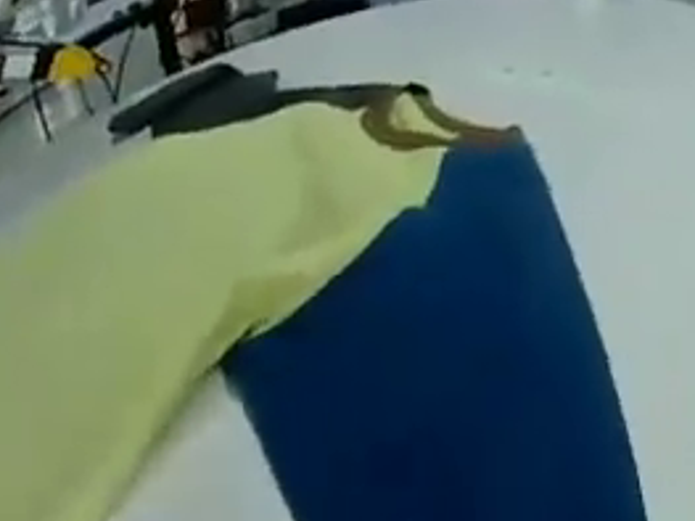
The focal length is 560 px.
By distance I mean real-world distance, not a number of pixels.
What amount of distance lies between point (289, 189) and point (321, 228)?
0.066 meters

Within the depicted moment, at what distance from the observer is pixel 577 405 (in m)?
0.155

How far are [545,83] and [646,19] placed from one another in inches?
14.88

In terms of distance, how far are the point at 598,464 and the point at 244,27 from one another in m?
4.512

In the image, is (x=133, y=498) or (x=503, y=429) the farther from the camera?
(x=133, y=498)

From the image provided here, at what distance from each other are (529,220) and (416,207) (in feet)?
0.177

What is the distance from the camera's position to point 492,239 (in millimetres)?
232

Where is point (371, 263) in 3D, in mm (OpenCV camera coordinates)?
(10, 1, 231)

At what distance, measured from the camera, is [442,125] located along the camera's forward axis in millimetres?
352

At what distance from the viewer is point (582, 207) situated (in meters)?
0.256

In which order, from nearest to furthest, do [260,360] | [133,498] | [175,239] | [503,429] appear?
1. [503,429]
2. [133,498]
3. [260,360]
4. [175,239]

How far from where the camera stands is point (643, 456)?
5.52 inches

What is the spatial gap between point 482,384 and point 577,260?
0.279 ft

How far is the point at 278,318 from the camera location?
0.713 ft

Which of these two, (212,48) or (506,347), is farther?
(212,48)

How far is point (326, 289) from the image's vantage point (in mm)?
225

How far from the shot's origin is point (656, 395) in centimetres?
15.7

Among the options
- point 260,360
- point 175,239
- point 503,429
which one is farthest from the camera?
point 175,239

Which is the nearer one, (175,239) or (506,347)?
(506,347)

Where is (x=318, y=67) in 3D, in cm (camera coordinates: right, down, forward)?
(-4.5, -20.2, 57.0)

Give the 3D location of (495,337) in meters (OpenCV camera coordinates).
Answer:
(0.050, 0.026, 0.185)

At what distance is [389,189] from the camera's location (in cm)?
29.0

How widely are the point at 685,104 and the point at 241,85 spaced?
0.399 m
